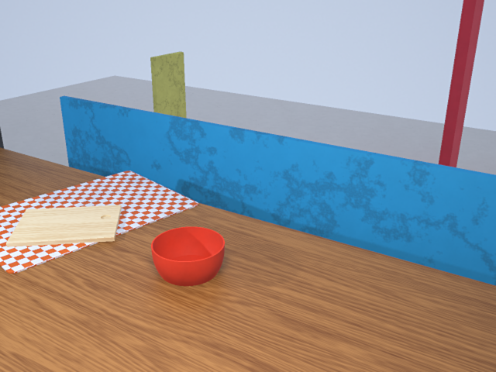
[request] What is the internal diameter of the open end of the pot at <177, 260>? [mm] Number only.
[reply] 127
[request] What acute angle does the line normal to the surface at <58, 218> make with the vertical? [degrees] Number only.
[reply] 0
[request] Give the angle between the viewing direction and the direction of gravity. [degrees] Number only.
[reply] 67
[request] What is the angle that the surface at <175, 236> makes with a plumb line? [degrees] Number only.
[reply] 4
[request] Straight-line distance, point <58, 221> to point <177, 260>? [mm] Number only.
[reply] 307
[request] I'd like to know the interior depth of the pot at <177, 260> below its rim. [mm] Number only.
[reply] 54
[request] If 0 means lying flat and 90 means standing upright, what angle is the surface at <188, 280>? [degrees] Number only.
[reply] 71
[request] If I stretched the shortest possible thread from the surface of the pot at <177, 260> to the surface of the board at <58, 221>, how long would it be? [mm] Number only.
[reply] 130
